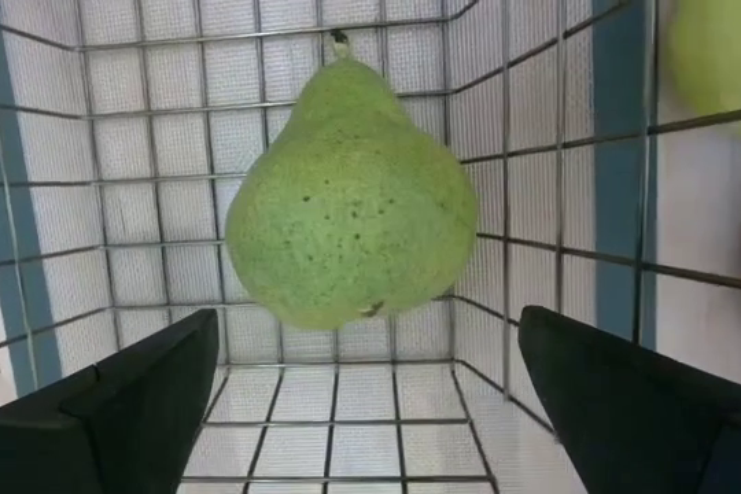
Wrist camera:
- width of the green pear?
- 0.07 metres
